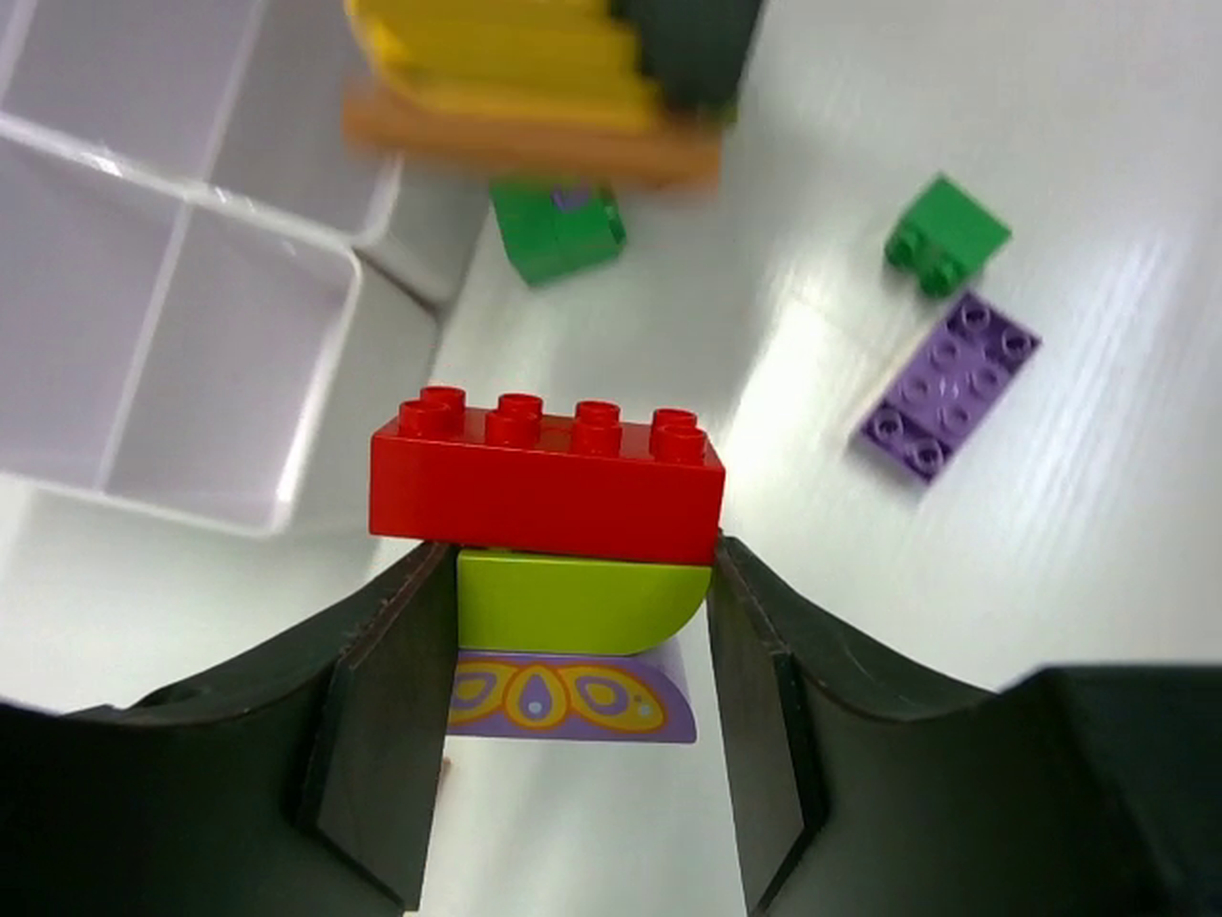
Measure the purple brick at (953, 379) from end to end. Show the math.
Real span ≈ 6.0 cm
Opposite edges: (894, 459), (1002, 316)
Apparent span = √((1002 − 894)² + (459 − 316)²) = 179 px
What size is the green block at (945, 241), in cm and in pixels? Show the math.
Real span ≈ 3.1 cm
Opposite edges: (907, 209), (978, 270)
Apparent span = √((978 − 907)² + (270 − 209)²) = 94 px
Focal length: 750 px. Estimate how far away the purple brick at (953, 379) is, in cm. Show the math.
Depth = focal length × real span ÷ apparent span = 750 × 6.0 ÷ 179 = 25.1 cm
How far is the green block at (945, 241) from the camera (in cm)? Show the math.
Depth = focal length × real span ÷ apparent span = 750 × 3.1 ÷ 94 = 24.7 cm
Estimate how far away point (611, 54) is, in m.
0.116
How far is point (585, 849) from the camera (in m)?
0.275
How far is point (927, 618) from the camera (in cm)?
26.5
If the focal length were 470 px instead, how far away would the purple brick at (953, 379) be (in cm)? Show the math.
Depth = focal length × real span ÷ apparent span = 470 × 6.0 ÷ 179 = 15.8 cm
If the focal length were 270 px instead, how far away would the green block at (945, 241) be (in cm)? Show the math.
Depth = focal length × real span ÷ apparent span = 270 × 3.1 ÷ 94 = 8.9 cm
